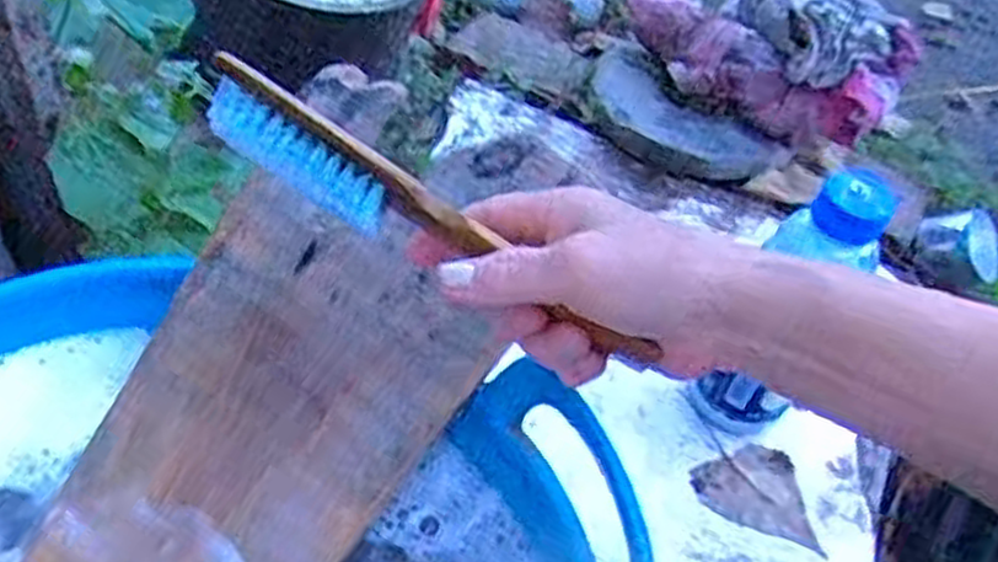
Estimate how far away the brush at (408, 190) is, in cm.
36.6
